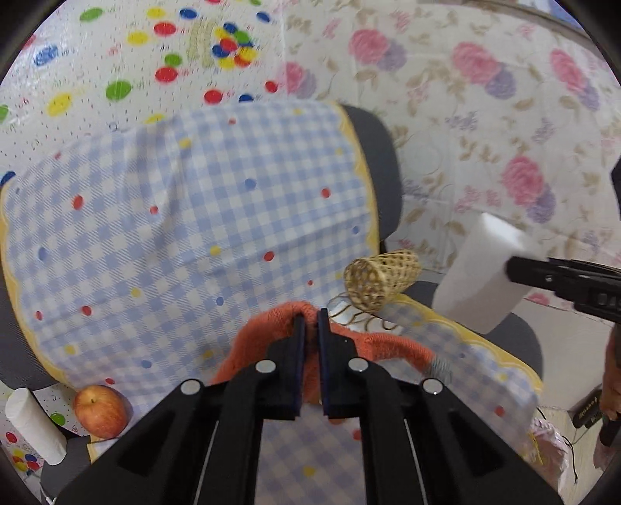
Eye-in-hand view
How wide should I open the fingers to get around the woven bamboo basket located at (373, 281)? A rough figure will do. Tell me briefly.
About 3 inches across.
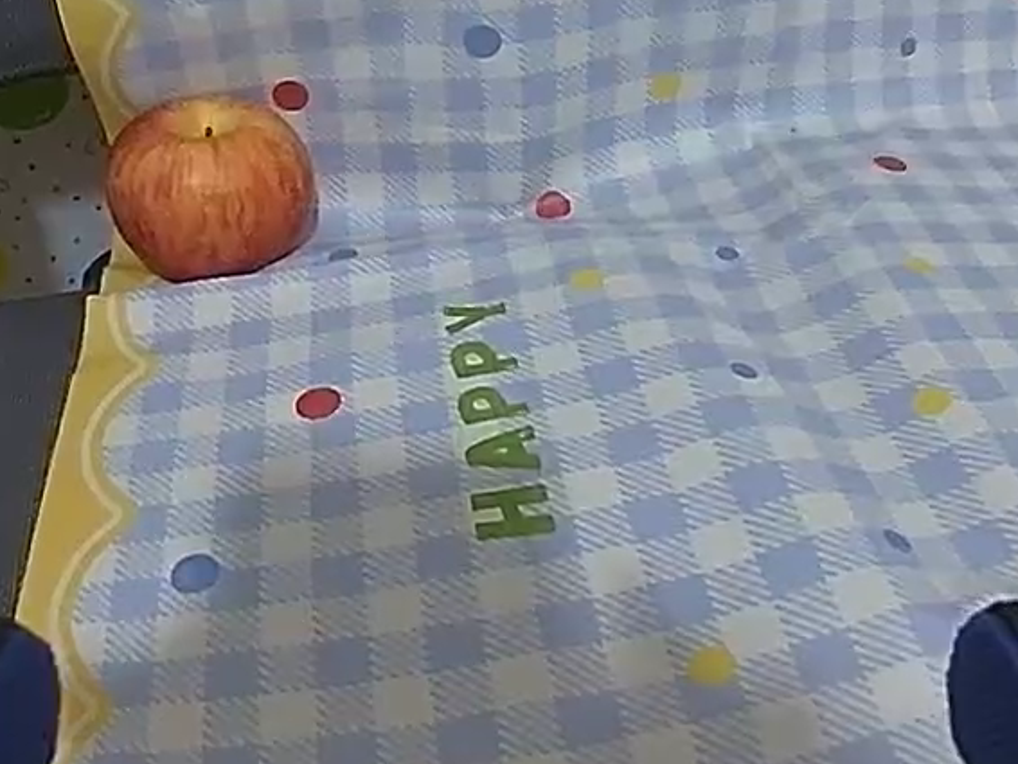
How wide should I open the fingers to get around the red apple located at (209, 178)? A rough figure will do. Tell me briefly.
About 3 inches across.
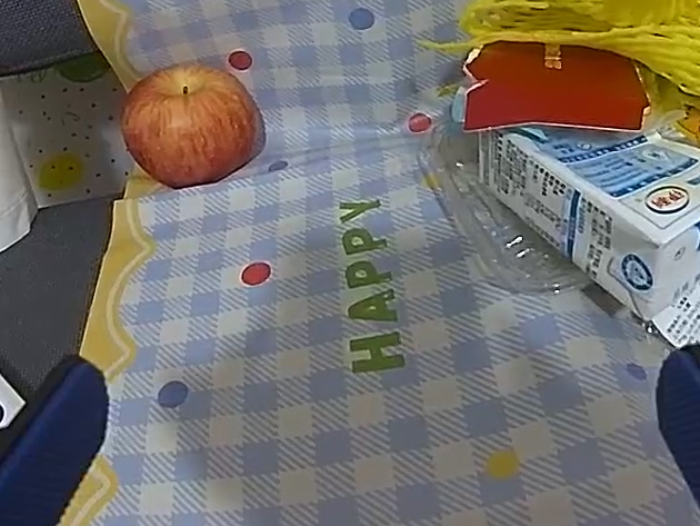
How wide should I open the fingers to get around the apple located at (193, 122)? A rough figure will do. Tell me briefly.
About 3 inches across.
